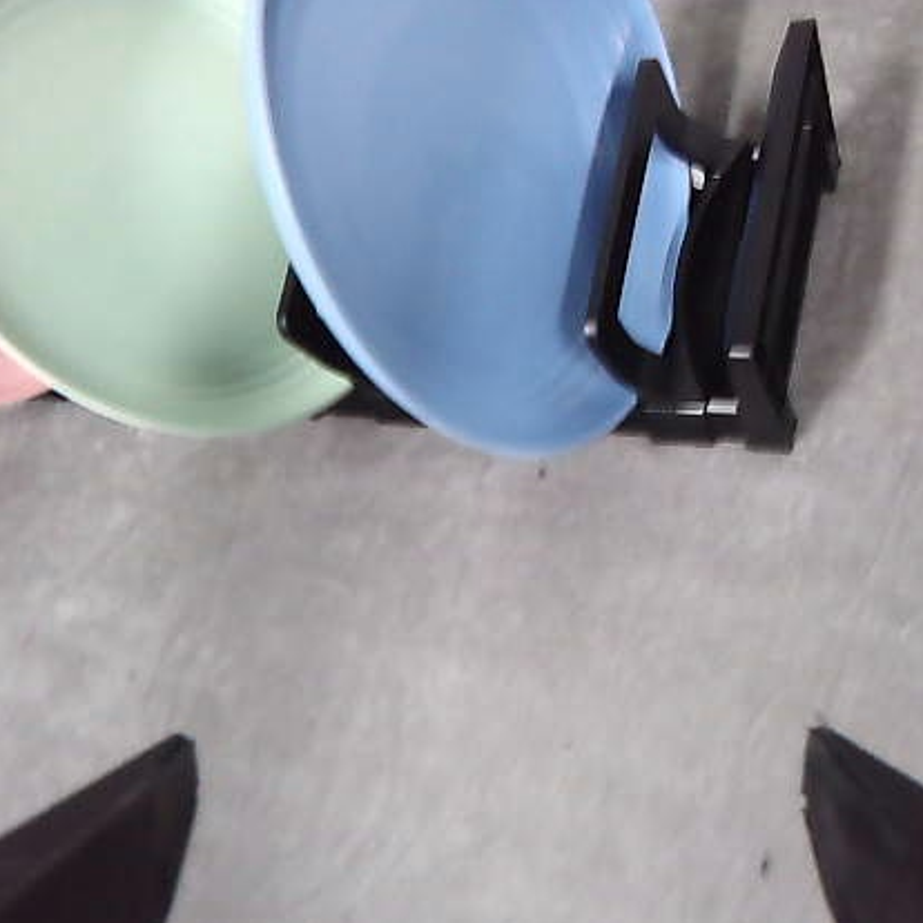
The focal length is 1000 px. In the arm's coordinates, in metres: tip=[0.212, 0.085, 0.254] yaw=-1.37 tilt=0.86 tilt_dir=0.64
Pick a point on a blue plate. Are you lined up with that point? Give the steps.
Blue plate: pixel (440, 125)
Where the gripper would land if lowered vertically: (821, 869)
Gap right in the image ~ -0.072 m
Gap up in the image ~ 0.213 m
Image right, in the arm's axes = (cos(yaw), sin(yaw)) = (cos(-1.37), sin(-1.37)) = (0.199, -0.980)
Image up, in the arm's axes = (-sin(yaw), cos(yaw)) = (0.980, 0.199)
Move = gap right * image right + gap up * image up = -0.072 * (0.199, -0.980) + 0.213 * (0.980, 0.199) = (0.194, 0.113) m
New position = tip + move = (0.212, 0.085) + (0.194, 0.113) = (0.406, 0.198) m
Length of the move = sqrt(0.194**2 + 0.113**2) = 0.225 m
Lined up (within 0.02 m)? 0.225 >= 0.02, so no
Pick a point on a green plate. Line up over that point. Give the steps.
Green plate: pixel (88, 208)
Where the gripper would land if lowered vertically: (821, 869)
Gap right in the image ~ -0.221 m
Gap up in the image ~ 0.229 m
Image right, in the arm's axes = (cos(yaw), sin(yaw)) = (cos(-1.37), sin(-1.37)) = (0.199, -0.980)
Image up, in the arm's axes = (-sin(yaw), cos(yaw)) = (0.980, 0.199)
Move = gap right * image right + gap up * image up = -0.221 * (0.199, -0.980) + 0.229 * (0.980, 0.199) = (0.180, 0.262) m
New position = tip + move = (0.212, 0.085) + (0.180, 0.262) = (0.392, 0.347) m
Length of the move = sqrt(0.180**2 + 0.262**2) = 0.318 m
Lined up before moving (within 0.02 m)? 0.318 >= 0.02, so no
